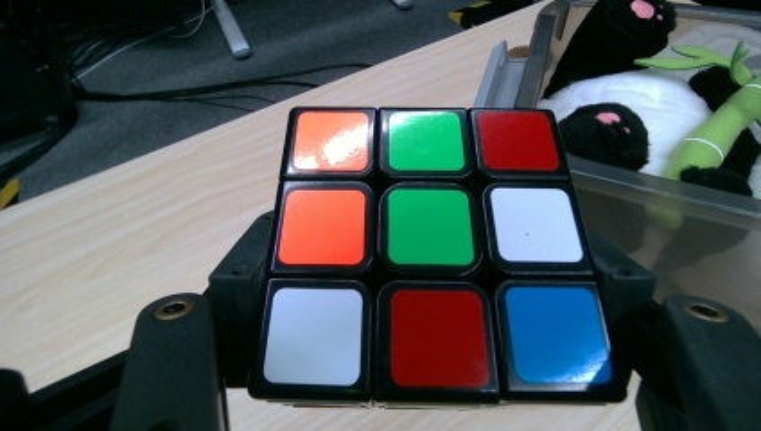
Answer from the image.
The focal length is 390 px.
Q: If the black plush paw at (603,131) is pushed straight away from the colour cube at (435,309), which way does the black plush paw slide in the image, left or right?
A: right
Q: Dragging the mouse pointer from the black plush paw to the colour cube at (435,309) in this image, which way would it move, right or left?
A: left
Q: Imagine walking toward the camera from a point far beyond both objects along its line of sight. Which would you reach first, the colour cube at (435,309) or the black plush paw?
A: the black plush paw
